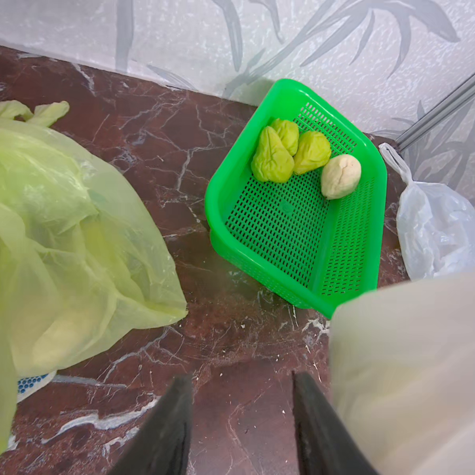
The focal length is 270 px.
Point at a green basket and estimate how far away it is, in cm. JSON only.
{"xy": [215, 205], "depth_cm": 31.6}
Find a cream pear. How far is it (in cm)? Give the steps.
Location: (340, 175)
Edges: (321, 177), (360, 177)
Apparent size = 360 − 321 = 39 px
True size ≈ 7.5 cm
Depth = focal length × true size ÷ apparent size = 270 × 7.5 ÷ 39 = 51.9 cm
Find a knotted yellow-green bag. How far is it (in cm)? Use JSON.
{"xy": [8, 229], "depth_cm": 15.0}
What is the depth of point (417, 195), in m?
0.609
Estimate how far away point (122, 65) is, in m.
0.471
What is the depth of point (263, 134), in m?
0.454
